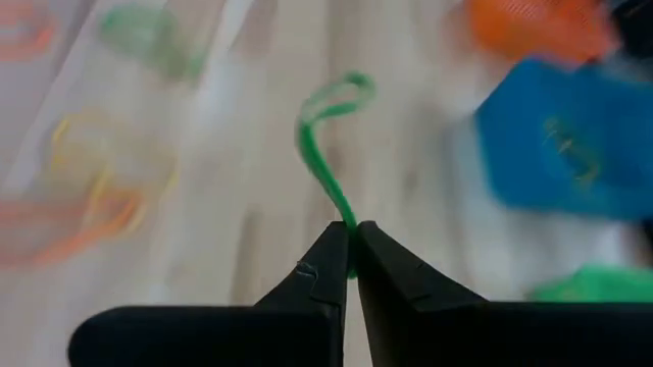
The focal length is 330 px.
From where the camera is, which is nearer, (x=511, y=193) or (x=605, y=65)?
(x=511, y=193)

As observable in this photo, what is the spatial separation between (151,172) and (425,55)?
0.28 metres

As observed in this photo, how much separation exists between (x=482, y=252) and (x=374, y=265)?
22.3cm

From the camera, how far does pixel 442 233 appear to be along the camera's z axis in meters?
0.26

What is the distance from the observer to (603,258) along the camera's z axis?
0.31 m

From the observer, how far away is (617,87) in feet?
1.05

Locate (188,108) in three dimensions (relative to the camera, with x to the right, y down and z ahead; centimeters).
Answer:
(-9.5, -5.0, 23.1)

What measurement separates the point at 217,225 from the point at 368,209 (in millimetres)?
108

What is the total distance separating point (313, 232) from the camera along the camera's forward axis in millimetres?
226

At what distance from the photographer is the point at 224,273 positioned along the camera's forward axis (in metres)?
0.20

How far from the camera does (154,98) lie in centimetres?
22.6

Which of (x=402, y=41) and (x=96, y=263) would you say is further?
(x=402, y=41)

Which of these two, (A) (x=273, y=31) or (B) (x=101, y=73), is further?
(A) (x=273, y=31)

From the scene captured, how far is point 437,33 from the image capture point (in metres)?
0.36

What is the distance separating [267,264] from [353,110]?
146 mm

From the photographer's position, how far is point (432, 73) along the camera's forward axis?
33.3 centimetres

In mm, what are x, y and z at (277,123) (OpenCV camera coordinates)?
(-36, -42, 250)
